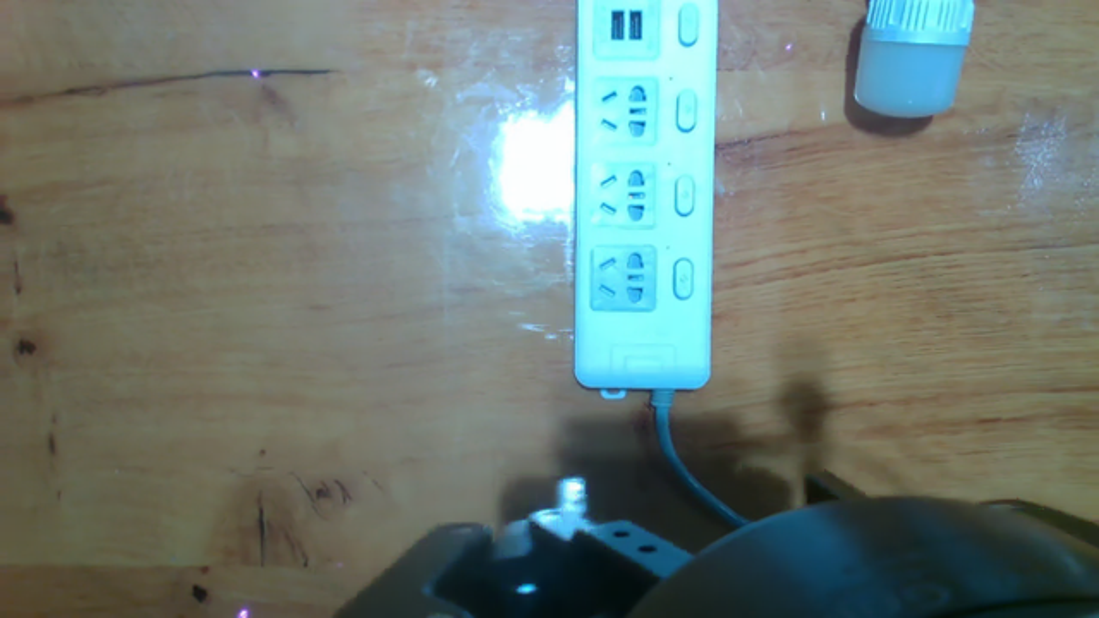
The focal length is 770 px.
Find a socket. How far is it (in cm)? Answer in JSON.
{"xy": [624, 265], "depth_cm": 39.5}
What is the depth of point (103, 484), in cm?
43.2
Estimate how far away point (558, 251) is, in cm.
42.5
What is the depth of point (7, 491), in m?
0.432
